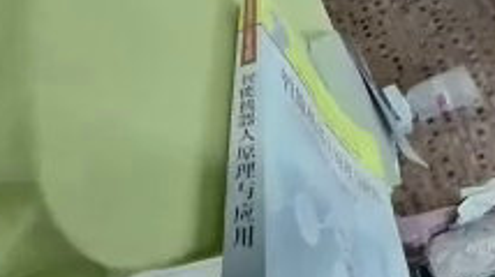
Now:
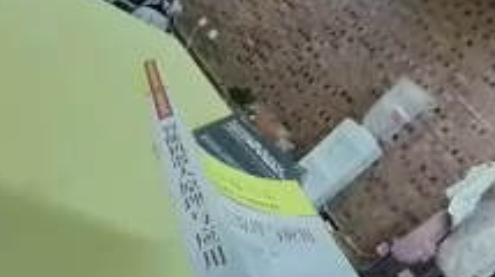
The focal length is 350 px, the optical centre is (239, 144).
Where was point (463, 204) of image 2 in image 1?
[473, 208]
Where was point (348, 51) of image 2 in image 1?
[415, 20]
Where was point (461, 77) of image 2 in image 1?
out of view
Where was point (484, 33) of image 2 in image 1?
out of view
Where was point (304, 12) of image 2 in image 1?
out of view
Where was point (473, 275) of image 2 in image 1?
out of view
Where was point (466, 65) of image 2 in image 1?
out of view
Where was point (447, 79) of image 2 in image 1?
out of view
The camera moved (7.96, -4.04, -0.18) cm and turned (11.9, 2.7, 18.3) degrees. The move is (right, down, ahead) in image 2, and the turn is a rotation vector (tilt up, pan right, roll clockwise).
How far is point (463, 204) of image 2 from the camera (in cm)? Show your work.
Same point in image 1: (473, 208)
Lens distortion: too large to triangulate
Depth by eye ≈ 189.1 cm
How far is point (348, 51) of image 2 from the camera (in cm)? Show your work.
Same point in image 1: (415, 20)
Lens distortion: too large to triangulate
Depth by eye ≈ 291.0 cm
